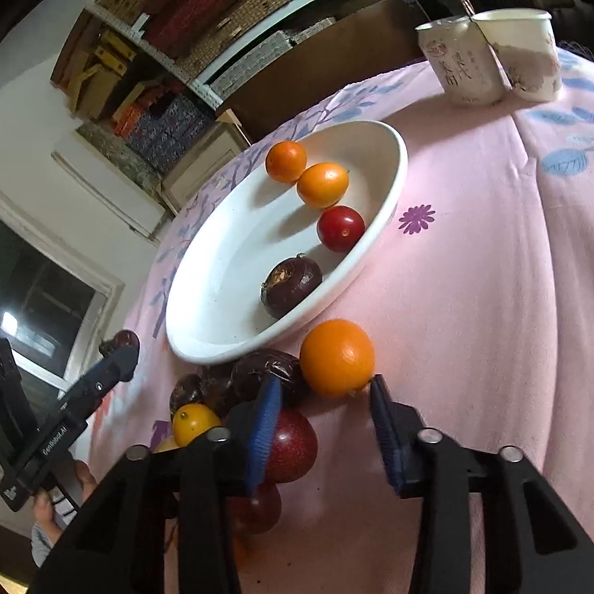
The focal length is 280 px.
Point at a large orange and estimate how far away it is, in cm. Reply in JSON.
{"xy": [287, 155], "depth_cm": 24.9}
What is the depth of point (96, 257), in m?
1.025
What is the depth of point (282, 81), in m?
0.803
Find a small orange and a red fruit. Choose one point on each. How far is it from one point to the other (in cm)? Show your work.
Small orange: at (337, 353), depth ~ 11.4 cm
Red fruit: at (294, 450), depth ~ 11.0 cm
Difference in the image plane ~ 4.6 cm
Depth difference = 11.4 - 11.0 = 0.4 cm
Distance = sqrt(difference in the image plane**2 + depth difference**2) = sqrt(4.6**2 + 0.4**2) = 4.6 cm
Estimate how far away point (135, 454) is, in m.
0.062
